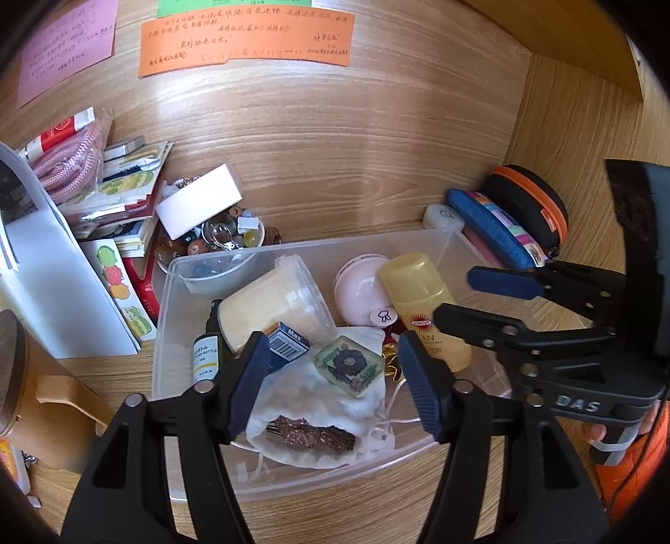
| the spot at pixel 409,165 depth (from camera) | 12 inches. |
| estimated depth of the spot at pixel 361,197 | 13 inches. |
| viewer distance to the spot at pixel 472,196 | 13 inches. |
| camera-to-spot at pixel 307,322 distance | 6 inches. |
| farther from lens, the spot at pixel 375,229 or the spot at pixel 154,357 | The spot at pixel 375,229. |
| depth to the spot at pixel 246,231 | 9 inches. |
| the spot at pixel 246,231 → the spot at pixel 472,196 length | 12 inches. |
